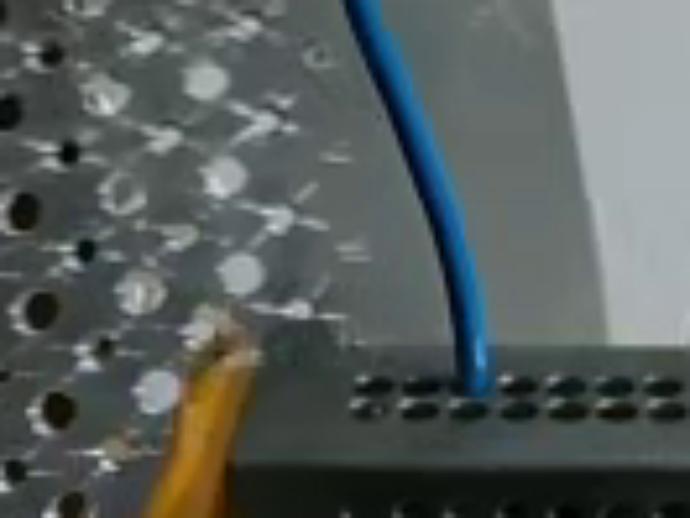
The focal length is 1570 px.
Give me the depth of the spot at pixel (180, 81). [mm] about 317 millimeters
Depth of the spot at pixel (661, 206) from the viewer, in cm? about 32.8 centimeters
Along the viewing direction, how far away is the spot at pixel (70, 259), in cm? about 31.5 centimeters
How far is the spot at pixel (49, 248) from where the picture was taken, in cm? about 31.5 centimeters
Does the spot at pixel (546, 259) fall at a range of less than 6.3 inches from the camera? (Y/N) N
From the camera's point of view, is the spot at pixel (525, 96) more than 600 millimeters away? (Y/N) N
